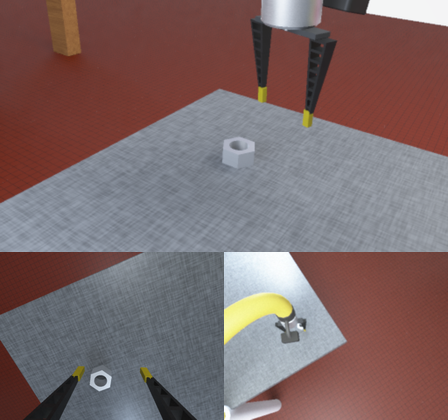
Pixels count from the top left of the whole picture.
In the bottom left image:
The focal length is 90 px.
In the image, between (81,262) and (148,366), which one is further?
(81,262)

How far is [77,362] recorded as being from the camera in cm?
19.1

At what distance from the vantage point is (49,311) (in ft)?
0.56

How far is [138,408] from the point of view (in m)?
0.21

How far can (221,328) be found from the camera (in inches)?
7.18

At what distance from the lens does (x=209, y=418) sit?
22.2 centimetres

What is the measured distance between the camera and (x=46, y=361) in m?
0.19

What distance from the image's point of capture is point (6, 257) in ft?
2.41

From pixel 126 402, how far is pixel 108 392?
48 millimetres

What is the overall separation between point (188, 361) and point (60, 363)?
0.26 m

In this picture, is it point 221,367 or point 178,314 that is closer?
point 178,314

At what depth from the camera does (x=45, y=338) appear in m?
0.18

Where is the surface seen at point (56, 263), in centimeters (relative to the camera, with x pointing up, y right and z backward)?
(57.4, -43.6, -74.6)

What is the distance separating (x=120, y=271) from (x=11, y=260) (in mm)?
1095

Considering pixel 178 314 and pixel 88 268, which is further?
pixel 88 268

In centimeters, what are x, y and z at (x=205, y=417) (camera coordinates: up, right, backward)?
(-18.9, 21.9, -22.1)

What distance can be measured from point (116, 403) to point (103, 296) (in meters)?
0.23
